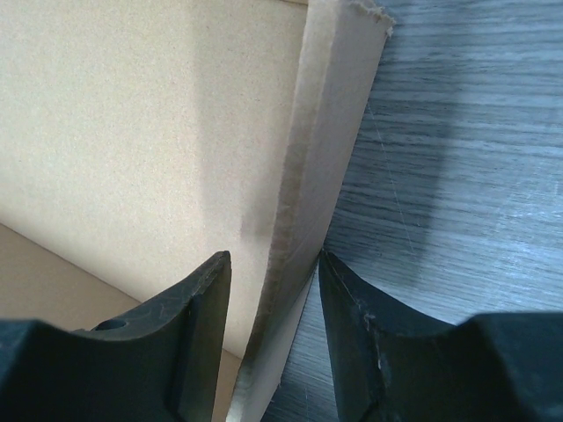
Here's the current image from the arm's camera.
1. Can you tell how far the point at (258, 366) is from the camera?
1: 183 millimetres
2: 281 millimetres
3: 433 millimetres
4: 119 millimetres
4
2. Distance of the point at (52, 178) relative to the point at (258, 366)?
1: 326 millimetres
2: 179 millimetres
2
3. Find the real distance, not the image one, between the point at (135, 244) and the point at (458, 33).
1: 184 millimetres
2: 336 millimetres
1
